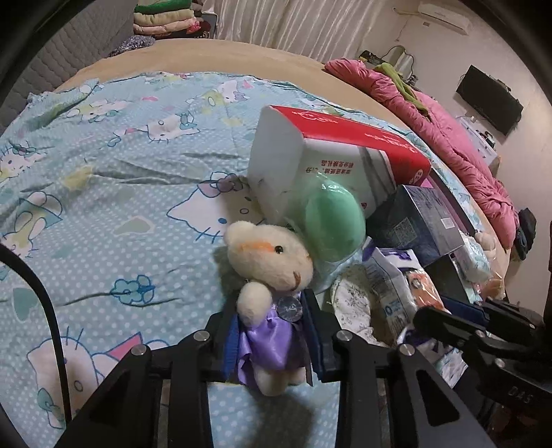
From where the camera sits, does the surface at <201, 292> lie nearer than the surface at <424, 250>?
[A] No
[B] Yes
[B]
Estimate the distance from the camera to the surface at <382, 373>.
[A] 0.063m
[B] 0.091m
[A]
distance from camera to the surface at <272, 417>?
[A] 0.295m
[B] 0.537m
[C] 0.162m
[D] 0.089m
[D]
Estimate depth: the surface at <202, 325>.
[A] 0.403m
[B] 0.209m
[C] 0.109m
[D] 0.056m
[C]
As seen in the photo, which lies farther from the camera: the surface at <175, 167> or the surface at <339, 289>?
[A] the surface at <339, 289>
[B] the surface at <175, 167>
[B]
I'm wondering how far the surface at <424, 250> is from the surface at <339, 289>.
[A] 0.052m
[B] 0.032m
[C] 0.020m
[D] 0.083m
[D]
